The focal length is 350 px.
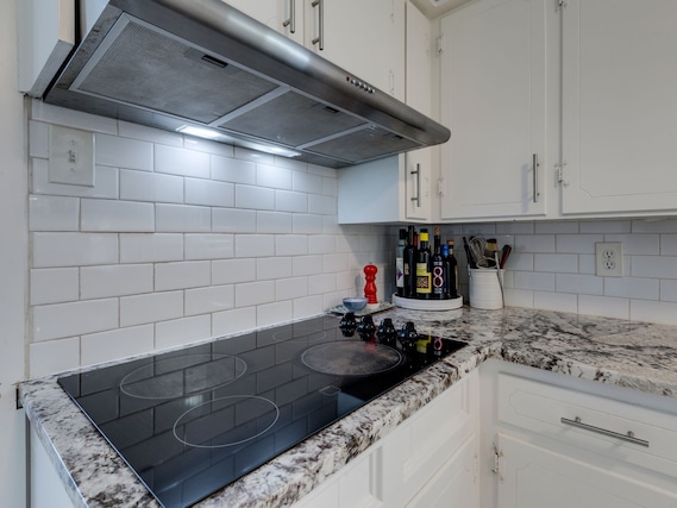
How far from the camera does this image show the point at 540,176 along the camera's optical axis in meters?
1.18

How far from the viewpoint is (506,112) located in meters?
1.26

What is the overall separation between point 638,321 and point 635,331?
0.54 ft

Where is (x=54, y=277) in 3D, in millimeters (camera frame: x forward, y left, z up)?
(817, 645, -54)

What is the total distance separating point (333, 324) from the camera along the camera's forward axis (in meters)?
1.29

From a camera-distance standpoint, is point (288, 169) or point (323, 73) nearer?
point (323, 73)

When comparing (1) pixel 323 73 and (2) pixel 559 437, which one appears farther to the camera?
(2) pixel 559 437

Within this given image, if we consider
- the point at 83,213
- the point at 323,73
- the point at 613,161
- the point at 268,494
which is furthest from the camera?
the point at 613,161

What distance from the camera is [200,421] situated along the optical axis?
61cm

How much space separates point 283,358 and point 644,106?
4.17 feet

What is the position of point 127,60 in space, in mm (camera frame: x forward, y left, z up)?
(636, 375, 347)

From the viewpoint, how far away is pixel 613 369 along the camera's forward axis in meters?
0.81

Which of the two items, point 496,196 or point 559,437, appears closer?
point 559,437

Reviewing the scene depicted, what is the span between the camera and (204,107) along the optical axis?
2.76 ft

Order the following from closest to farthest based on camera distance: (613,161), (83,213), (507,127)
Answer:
(83,213) < (613,161) < (507,127)

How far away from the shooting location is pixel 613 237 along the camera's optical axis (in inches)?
50.4

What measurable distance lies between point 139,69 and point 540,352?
1.14m

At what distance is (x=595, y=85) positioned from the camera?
42.1 inches

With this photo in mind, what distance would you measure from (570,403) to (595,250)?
2.36 ft

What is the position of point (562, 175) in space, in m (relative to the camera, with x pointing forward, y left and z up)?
(1.13, -0.75, 0.26)

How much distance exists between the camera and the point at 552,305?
143 centimetres

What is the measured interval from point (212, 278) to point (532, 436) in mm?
1036

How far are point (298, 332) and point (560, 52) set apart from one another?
129 centimetres
